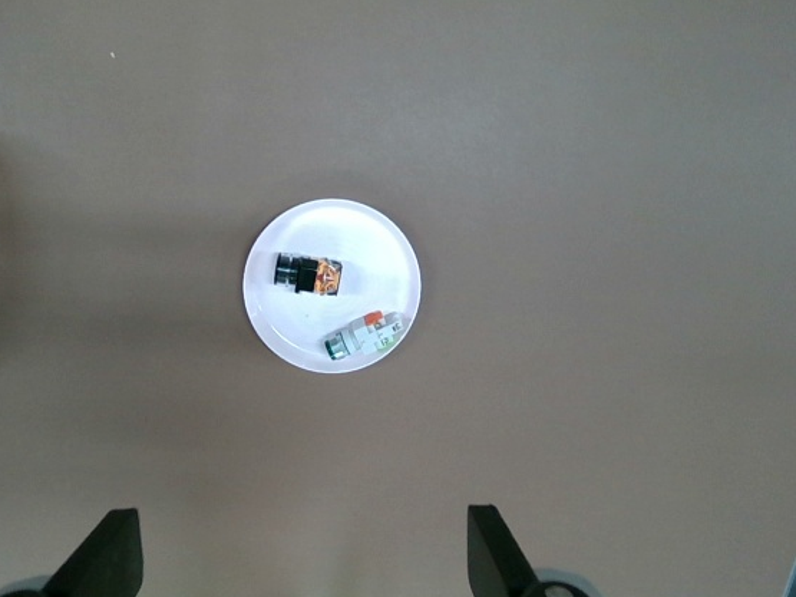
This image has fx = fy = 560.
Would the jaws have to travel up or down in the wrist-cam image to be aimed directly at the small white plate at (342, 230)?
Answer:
up
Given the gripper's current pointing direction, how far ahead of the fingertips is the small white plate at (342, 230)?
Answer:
16.7 inches
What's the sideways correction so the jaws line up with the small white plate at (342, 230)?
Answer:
right by 0.6 inches
